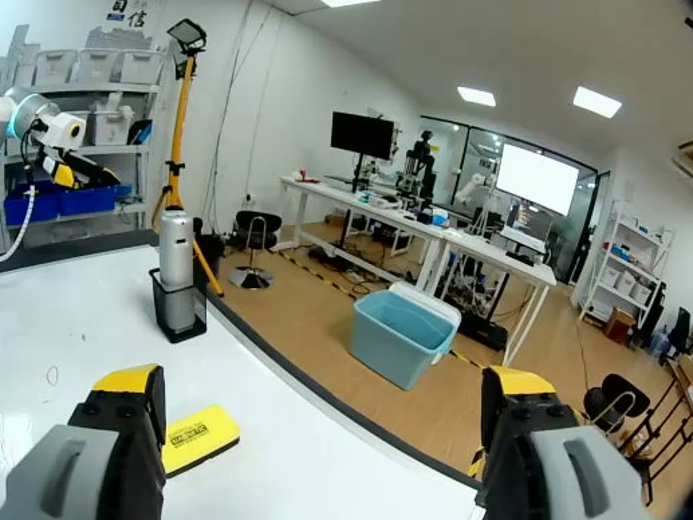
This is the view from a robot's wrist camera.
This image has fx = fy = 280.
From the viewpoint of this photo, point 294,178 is 2.54 meters away.
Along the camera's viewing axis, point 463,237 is 1.81 meters out.
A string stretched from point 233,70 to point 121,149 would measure 1.46 meters.
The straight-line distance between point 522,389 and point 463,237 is 1.90 meters.
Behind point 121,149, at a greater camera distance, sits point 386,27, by 1.07 meters.
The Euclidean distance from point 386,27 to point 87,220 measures 3.52 meters.
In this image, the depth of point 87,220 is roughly 1.50 meters.
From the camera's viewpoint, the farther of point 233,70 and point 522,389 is point 233,70.
